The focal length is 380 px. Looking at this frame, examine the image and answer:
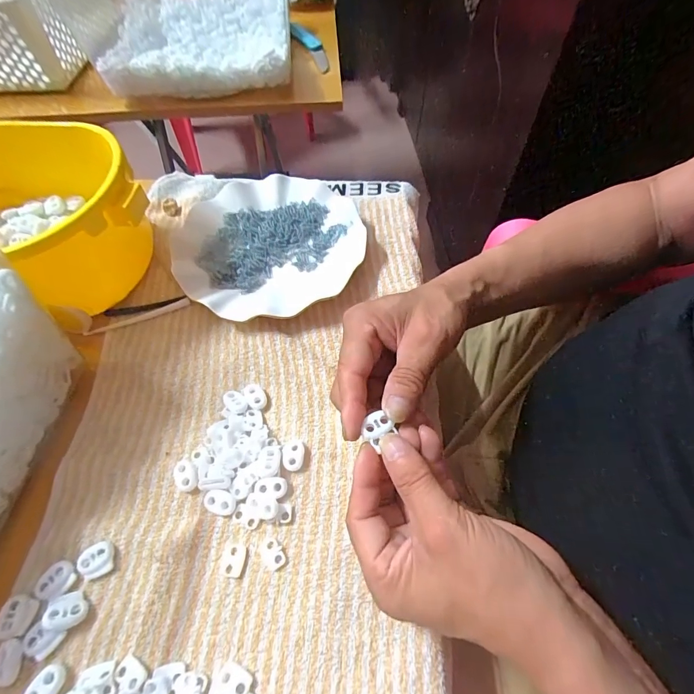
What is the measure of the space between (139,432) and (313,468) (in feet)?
0.465

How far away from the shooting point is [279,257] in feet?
1.260

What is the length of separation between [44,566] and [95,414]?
0.109 m

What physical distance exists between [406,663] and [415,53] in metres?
1.423

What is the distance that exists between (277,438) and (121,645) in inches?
5.89

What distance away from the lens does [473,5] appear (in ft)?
2.127

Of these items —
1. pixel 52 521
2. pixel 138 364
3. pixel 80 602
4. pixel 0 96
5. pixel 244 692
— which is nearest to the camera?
pixel 244 692

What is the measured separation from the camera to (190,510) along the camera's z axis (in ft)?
0.880

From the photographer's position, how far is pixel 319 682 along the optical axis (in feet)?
0.717

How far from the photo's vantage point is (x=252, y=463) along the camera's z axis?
0.911 feet

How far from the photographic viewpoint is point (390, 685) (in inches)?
8.56

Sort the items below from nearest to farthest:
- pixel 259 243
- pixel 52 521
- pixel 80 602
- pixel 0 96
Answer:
pixel 80 602 → pixel 52 521 → pixel 259 243 → pixel 0 96

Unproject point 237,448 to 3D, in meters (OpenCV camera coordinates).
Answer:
(-0.080, 0.074, 0.278)

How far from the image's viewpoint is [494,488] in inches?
13.01

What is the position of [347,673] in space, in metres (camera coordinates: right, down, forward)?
(0.000, 0.188, 0.220)

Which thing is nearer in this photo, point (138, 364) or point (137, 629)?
point (137, 629)

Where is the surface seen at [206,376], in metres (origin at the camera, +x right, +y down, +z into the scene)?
(-0.118, 0.024, 0.322)

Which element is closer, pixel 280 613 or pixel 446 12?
pixel 280 613

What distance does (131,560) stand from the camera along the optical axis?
0.251m

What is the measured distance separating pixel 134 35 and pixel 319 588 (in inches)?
30.83

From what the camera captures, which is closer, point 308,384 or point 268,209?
point 308,384

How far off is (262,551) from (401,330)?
173 millimetres

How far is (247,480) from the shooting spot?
27.0 centimetres
